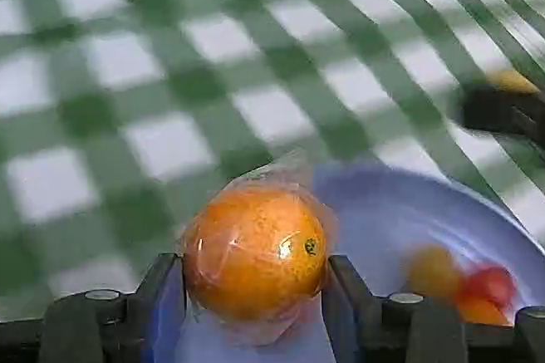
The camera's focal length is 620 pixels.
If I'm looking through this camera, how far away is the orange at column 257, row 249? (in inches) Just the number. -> 5.4
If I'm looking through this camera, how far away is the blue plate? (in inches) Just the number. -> 11.6
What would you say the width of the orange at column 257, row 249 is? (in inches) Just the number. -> 1.3
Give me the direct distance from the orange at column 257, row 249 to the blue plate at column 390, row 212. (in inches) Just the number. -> 6.8
